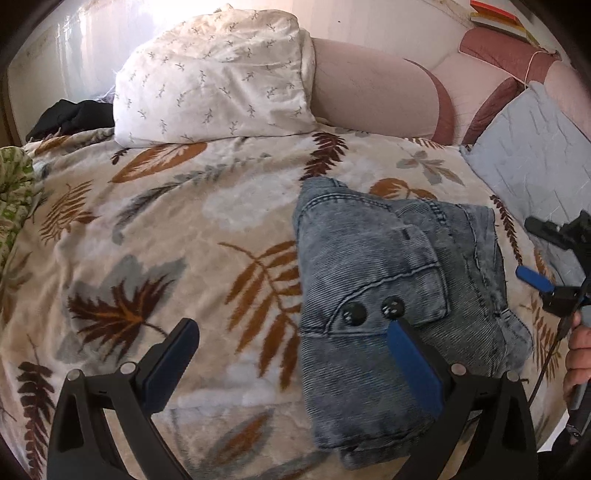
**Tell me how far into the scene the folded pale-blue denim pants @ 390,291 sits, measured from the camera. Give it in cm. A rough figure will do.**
12 cm.

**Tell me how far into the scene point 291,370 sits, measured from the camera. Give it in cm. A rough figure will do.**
14 cm.

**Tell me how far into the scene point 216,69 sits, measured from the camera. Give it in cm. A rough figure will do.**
25 cm.

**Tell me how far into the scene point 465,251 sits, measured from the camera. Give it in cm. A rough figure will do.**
15 cm.

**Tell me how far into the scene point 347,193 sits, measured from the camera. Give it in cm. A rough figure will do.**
18 cm.

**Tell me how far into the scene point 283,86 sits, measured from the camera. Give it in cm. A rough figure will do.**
30 cm.

